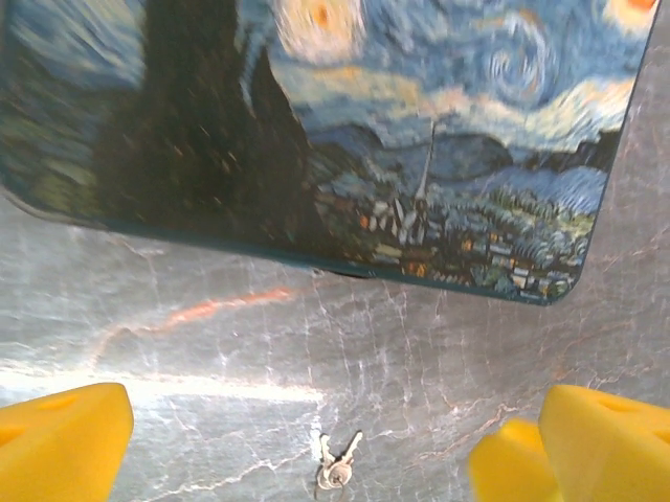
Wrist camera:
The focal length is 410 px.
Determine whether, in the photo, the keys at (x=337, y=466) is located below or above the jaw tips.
In the photo, the keys at (x=337, y=466) is below the jaw tips.
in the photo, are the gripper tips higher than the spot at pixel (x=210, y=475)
Yes.
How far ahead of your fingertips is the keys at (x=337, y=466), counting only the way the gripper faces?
73 mm ahead.
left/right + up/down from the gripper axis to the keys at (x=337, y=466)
Move 2 mm right and 120 mm down.
